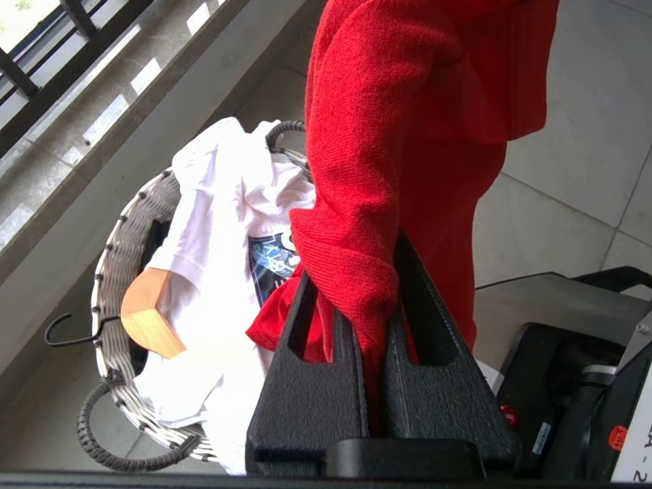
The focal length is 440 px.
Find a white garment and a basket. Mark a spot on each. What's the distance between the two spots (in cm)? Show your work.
White garment: at (225, 204), depth ~ 55.9 cm
Basket: at (115, 272), depth ~ 57.0 cm
Gap across the image ~ 16.9 cm
Depth gap = 57.0 - 55.9 = 1.1 cm
Total distance = sqrt(gap across the image**2 + depth gap**2) = sqrt(16.9**2 + 1.1**2) = 16.9 cm
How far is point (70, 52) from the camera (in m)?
0.66
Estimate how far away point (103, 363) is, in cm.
51.5
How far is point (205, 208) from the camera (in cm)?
56.5
